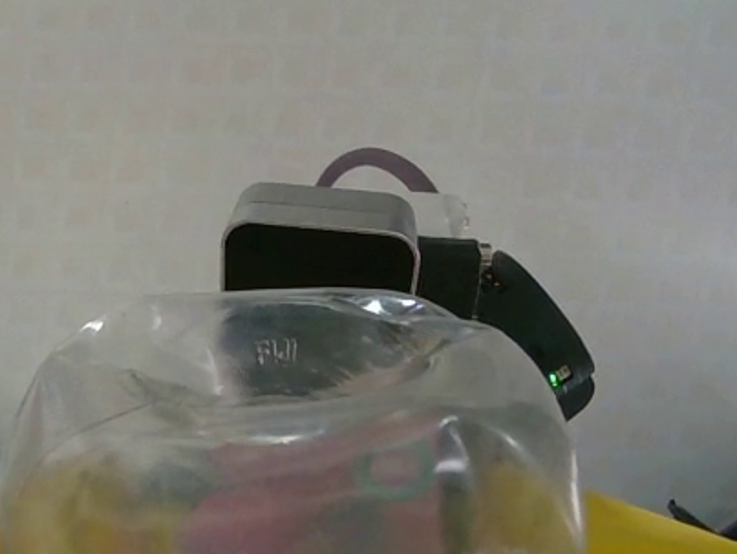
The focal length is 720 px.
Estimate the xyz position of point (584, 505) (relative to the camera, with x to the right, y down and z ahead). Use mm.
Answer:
(23, 25, 80)

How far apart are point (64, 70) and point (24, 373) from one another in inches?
12.34

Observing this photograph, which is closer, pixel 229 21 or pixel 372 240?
pixel 372 240

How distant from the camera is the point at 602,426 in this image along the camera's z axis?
2.480ft

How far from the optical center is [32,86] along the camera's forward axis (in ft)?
2.247

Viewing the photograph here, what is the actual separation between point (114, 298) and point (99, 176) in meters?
0.125

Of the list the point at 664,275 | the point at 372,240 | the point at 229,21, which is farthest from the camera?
the point at 664,275

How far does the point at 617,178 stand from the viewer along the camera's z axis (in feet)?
2.378

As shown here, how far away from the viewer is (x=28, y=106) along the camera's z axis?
687mm

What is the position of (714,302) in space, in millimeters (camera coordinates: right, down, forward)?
(343, 26, 744)

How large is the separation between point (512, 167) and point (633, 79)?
0.464ft

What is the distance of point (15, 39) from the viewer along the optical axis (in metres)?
0.679

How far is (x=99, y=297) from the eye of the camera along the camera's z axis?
710 mm

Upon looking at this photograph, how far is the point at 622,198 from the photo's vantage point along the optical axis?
0.728 metres

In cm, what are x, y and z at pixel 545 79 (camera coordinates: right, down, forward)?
(17.0, -19.1, 70.8)

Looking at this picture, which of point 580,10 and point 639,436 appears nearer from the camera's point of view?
point 580,10

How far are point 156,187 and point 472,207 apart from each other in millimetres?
315

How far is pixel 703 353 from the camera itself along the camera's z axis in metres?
0.750

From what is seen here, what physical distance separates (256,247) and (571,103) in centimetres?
62.1

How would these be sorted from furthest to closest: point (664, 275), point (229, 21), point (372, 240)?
1. point (664, 275)
2. point (229, 21)
3. point (372, 240)

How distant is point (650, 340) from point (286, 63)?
45.7 cm

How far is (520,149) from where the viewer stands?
715mm

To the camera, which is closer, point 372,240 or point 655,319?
point 372,240
